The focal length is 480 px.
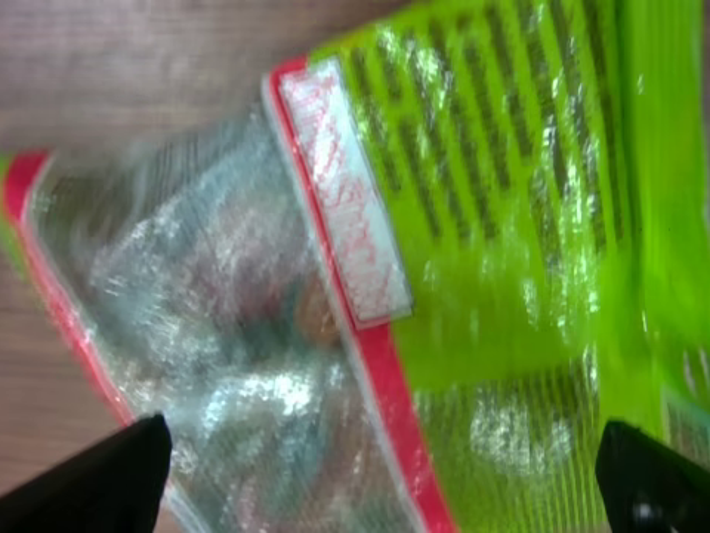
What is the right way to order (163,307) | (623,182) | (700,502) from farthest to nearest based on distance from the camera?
(163,307)
(623,182)
(700,502)

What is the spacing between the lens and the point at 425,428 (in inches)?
4.20

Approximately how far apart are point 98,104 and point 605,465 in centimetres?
14.0

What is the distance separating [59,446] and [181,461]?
0.244ft

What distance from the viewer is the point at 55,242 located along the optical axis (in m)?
0.11

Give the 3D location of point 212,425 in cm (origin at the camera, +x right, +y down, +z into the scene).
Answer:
(-3.6, 4.1, 12.5)

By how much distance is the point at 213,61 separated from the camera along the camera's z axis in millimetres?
112

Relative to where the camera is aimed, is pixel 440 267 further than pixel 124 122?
No

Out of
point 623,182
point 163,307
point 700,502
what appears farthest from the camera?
point 163,307

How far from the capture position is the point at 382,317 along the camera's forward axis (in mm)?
99

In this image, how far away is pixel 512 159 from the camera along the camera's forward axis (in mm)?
84

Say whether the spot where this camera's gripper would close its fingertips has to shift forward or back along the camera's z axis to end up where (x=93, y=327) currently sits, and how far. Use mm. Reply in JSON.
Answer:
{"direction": "forward", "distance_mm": 19}

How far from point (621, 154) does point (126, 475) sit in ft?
0.33

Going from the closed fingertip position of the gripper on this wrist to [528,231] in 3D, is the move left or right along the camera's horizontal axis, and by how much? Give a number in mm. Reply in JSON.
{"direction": "right", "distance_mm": 27}

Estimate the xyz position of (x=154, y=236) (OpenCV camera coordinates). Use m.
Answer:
(-0.042, -0.006, 0.104)

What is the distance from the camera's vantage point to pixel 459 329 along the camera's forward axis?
96mm

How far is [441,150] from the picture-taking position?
85 mm

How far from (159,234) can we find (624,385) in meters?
0.10

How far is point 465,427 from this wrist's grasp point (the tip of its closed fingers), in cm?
2.1

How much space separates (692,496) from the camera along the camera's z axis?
64 mm

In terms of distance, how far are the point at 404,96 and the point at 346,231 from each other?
0.03 m

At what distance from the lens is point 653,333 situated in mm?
96

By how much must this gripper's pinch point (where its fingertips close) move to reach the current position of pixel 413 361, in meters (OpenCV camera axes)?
(0.007, -0.014, 0.006)

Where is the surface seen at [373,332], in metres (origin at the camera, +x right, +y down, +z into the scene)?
(0.004, 0.014, 0.101)

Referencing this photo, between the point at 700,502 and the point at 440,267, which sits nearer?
the point at 700,502

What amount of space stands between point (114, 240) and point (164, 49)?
0.151 ft

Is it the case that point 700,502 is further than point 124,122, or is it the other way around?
point 124,122
